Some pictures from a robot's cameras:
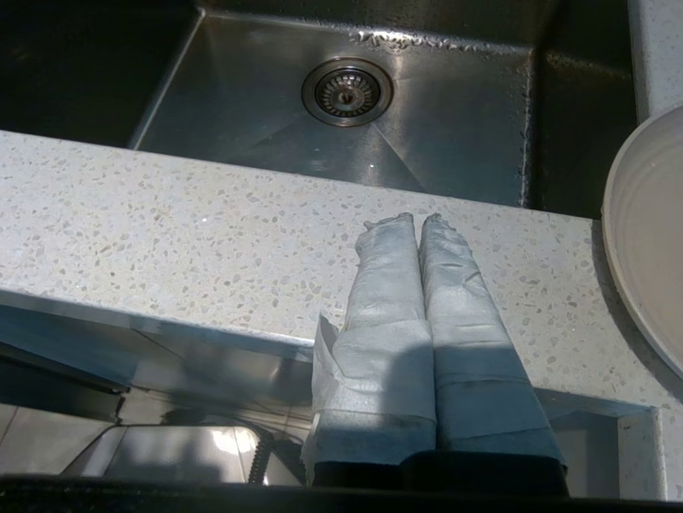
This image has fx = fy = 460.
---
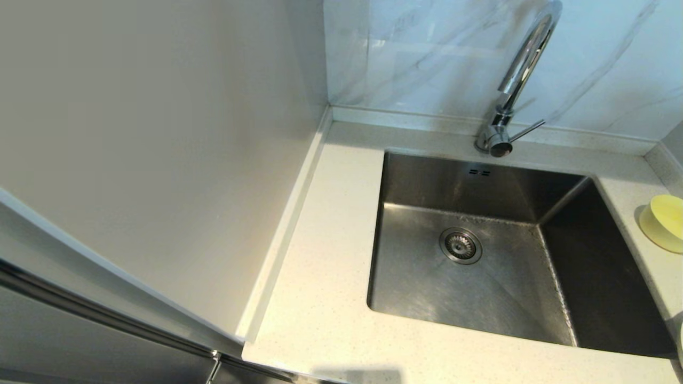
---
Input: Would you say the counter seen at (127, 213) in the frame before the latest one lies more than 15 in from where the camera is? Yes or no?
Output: no
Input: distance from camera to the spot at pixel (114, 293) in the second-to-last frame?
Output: roughly 10 in
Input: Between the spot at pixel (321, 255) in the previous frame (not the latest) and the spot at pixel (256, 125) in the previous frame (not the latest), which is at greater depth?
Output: the spot at pixel (256, 125) in the previous frame (not the latest)
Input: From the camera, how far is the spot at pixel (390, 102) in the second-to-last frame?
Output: roughly 23 in
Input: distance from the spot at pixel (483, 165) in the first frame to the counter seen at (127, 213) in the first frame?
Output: roughly 16 in
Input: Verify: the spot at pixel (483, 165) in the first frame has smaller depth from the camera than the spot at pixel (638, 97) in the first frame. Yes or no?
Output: no
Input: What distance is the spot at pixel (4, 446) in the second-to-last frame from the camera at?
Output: roughly 42 in
